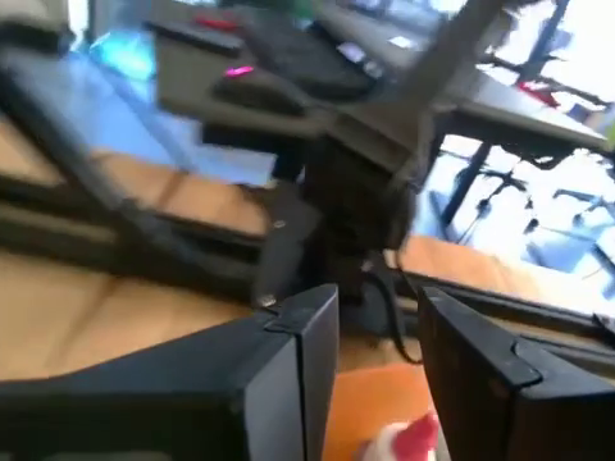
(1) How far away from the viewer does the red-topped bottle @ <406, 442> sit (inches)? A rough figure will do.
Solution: 6
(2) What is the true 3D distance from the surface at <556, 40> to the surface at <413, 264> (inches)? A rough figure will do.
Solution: 125
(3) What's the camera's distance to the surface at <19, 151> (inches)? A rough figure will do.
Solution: 16
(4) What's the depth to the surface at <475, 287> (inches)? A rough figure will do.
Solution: 17
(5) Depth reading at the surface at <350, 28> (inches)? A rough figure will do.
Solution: 31
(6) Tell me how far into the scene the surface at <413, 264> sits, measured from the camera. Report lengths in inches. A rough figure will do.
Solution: 18
